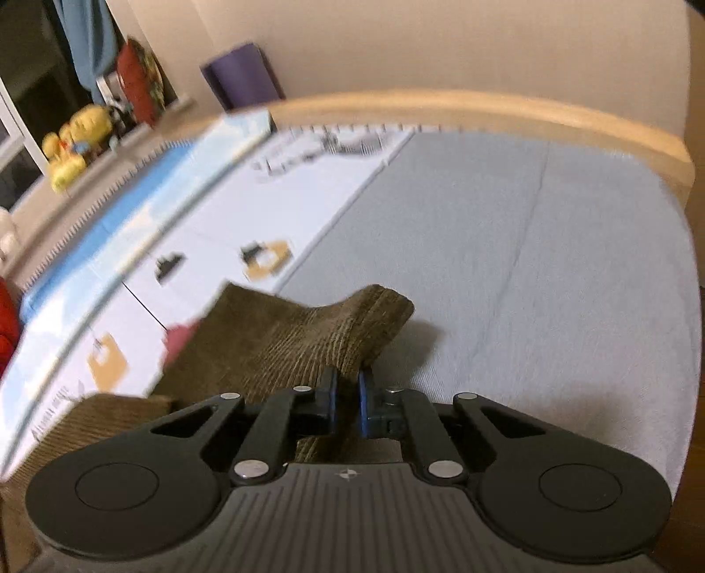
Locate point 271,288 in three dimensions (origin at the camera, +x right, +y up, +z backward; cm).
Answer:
(-7.8, 0.9, -32.5)

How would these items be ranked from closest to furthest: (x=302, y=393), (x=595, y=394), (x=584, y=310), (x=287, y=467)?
(x=287, y=467) → (x=302, y=393) → (x=595, y=394) → (x=584, y=310)

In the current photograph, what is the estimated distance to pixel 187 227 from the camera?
497 millimetres

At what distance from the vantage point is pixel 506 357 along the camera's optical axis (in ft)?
0.671

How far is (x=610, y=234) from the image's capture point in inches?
9.08

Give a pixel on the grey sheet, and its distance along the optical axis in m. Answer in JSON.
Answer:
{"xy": [528, 287], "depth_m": 0.231}

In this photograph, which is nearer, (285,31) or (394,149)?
(394,149)

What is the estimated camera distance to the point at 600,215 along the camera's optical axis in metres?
0.246

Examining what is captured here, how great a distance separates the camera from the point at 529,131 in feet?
1.166

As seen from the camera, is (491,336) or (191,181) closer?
(491,336)

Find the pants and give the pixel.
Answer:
[317,339]

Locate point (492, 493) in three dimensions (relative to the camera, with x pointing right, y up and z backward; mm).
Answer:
(26, -35, -48)

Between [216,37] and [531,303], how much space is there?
1429mm

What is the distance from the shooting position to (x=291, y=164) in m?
0.491

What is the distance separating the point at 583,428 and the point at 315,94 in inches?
46.29

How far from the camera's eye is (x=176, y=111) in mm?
1034

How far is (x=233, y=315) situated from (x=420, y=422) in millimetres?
219

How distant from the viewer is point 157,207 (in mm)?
624

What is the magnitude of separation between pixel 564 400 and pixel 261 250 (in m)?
0.334
